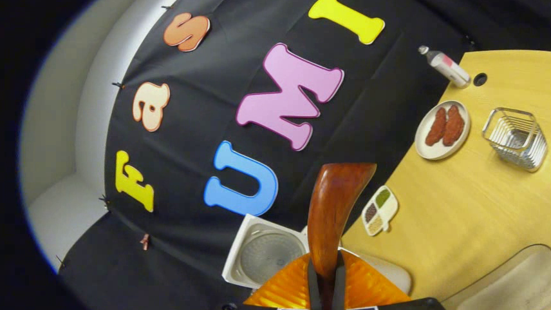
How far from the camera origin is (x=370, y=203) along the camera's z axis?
2.145 feet

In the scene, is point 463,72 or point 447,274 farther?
point 463,72

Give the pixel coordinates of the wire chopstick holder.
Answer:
[515,138]

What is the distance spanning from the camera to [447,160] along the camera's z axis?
385mm

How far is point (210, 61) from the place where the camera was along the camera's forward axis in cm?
71.1

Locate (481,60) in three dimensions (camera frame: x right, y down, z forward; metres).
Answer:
(0.572, -0.344, 0.301)

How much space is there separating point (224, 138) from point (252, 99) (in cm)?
20.1

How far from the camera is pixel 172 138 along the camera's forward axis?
32.42 inches

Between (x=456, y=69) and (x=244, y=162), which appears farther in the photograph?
(x=244, y=162)

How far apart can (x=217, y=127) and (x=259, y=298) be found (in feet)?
2.500

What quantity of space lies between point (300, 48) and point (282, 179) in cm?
56.7

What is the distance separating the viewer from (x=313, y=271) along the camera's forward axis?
10.0 cm

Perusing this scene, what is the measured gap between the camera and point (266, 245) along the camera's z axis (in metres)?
0.507

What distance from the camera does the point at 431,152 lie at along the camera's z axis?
44.9cm

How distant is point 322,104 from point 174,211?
88.4 cm

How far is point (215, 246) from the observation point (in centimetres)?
90.3

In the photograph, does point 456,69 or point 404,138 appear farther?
point 404,138

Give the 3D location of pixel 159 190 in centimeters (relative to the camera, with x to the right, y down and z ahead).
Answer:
(-60.2, 18.8, 90.9)
